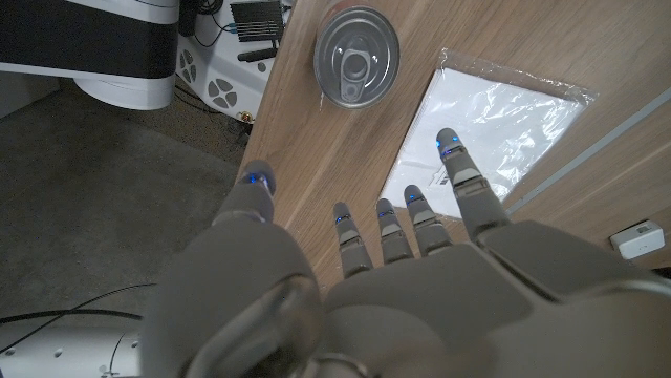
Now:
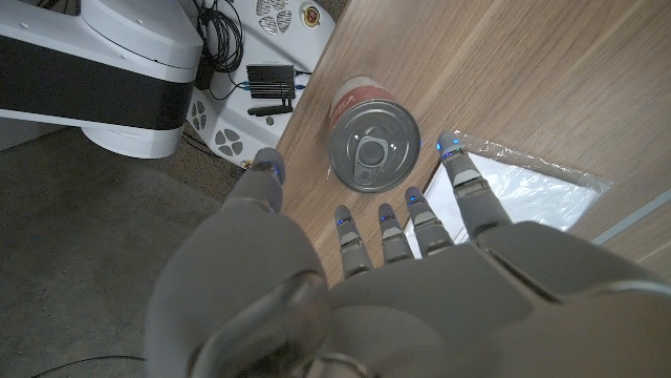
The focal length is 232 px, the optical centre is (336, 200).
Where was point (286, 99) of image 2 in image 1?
[276, 40]
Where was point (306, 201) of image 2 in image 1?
[302, 134]
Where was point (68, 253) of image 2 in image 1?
[88, 214]
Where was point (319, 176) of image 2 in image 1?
[312, 108]
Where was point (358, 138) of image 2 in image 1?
[341, 51]
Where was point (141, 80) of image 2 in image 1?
[124, 23]
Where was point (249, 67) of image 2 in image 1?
[233, 6]
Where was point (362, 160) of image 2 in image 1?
[347, 75]
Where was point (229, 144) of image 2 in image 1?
[222, 95]
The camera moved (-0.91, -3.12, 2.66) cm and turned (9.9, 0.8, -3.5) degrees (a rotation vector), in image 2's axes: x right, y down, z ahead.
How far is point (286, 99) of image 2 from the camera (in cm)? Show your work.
Same point in image 1: (276, 40)
Lens distortion: small, but non-square pixels can throw off triangulation
Depth ≈ 75.1 cm
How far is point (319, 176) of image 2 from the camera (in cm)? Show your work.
Same point in image 1: (312, 108)
Lens distortion: small, but non-square pixels can throw off triangulation
Depth ≈ 29.4 cm
